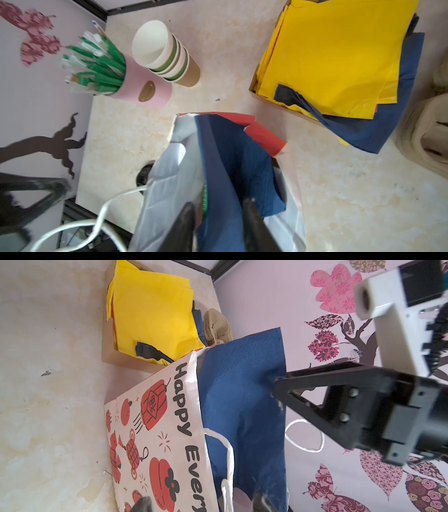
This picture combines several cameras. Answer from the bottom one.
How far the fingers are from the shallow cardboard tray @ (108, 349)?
13.5 inches

